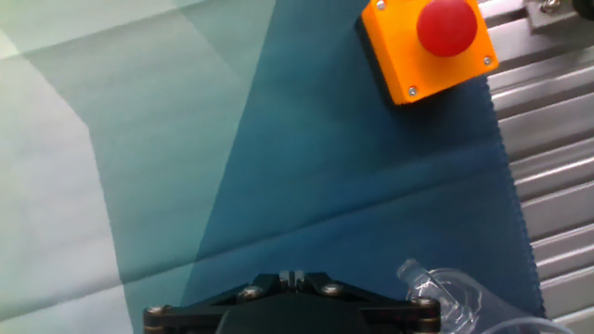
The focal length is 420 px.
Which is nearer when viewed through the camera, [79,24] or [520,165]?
[79,24]

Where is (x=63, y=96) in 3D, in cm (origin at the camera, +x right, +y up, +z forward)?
(-19.2, 5.5, 34.2)

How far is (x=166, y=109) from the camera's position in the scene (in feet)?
1.15

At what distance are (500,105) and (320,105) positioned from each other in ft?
0.52

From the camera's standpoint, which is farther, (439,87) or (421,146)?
(421,146)

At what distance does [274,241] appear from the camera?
14.47 inches

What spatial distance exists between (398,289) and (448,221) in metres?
0.08

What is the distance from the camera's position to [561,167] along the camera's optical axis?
1.239 ft

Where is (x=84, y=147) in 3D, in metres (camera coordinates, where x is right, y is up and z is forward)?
(-0.178, 0.013, 0.348)

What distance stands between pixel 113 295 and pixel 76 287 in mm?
32

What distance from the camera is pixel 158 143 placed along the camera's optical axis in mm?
352

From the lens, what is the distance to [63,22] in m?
0.34

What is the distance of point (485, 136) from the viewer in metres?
0.37

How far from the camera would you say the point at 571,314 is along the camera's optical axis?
39.2cm

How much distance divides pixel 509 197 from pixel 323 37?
0.708ft

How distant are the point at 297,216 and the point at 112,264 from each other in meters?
0.16

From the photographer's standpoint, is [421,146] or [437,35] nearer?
[437,35]

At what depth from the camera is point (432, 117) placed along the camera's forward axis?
1.192ft

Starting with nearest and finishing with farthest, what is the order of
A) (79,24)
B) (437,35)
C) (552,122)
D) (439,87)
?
(437,35), (439,87), (79,24), (552,122)

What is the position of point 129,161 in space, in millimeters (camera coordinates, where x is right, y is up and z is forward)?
(-143, 1, 352)

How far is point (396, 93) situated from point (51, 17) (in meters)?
0.28

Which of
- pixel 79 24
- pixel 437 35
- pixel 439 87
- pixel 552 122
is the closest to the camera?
pixel 437 35

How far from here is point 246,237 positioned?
0.37m
